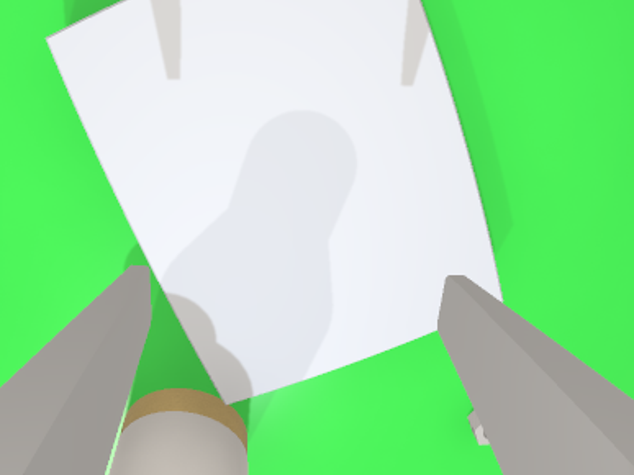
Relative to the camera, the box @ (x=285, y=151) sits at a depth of 15.8 cm.
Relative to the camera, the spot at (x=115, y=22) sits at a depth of 13.7 cm.
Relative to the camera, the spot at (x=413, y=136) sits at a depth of 16.2 cm.
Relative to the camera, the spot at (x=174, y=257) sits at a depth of 16.6 cm.
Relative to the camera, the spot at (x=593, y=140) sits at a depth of 19.3 cm.
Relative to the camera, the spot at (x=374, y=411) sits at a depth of 22.6 cm.
